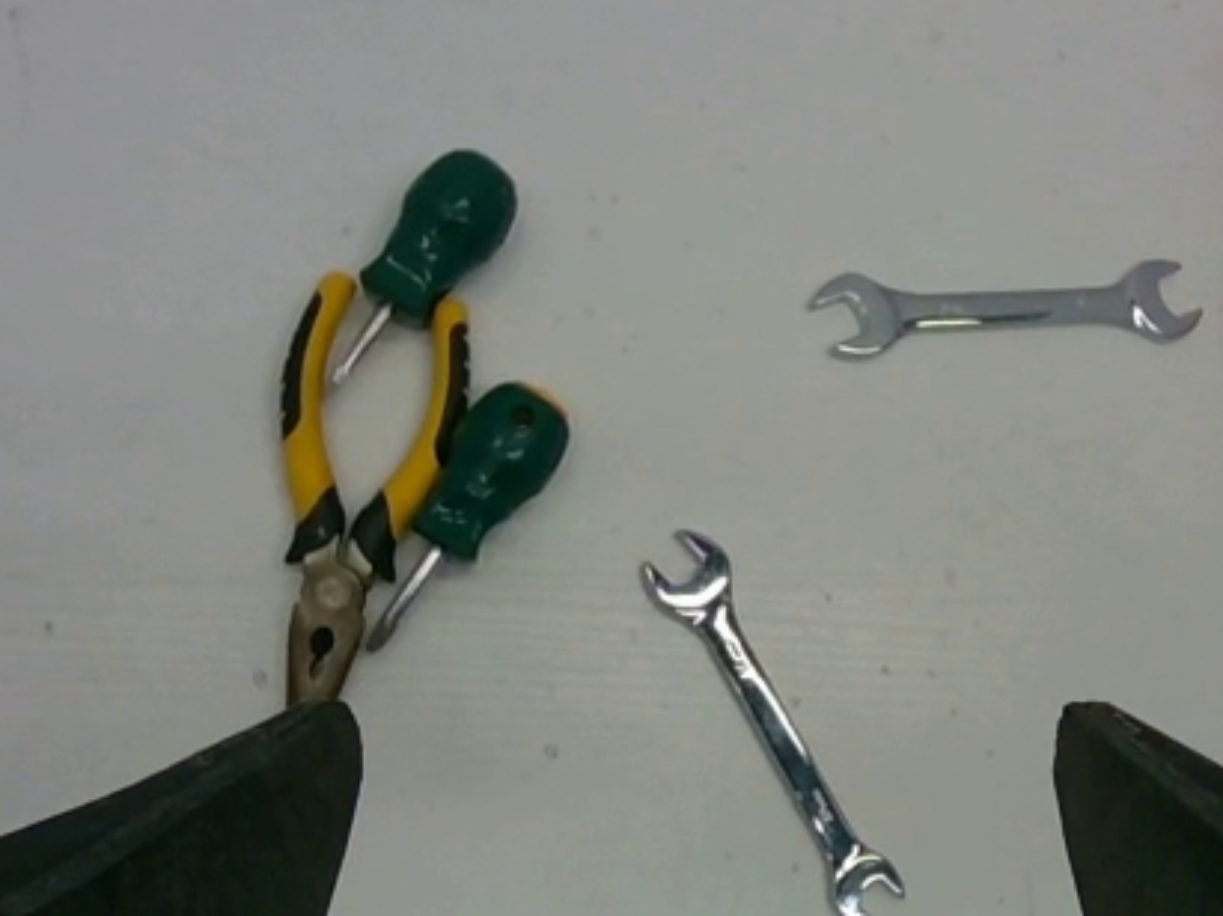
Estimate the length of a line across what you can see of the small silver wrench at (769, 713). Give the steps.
Real size ≈ 12.2 cm
Endpoints: (688, 577), (872, 886)
Size in pixels = √((872 − 688)² + (886 − 577)²) = 360 px
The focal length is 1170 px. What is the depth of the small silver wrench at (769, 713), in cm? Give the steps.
Distance = focal length × real size ÷ size in pixels = 1170 × 12.2 ÷ 360 = 39.6 cm
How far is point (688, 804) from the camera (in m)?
0.384
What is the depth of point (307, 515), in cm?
35.5
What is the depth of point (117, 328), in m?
0.360
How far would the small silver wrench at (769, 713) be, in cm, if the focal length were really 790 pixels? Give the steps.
Distance = focal length × real size ÷ size in pixels = 790 × 12.2 ÷ 360 = 26.8 cm
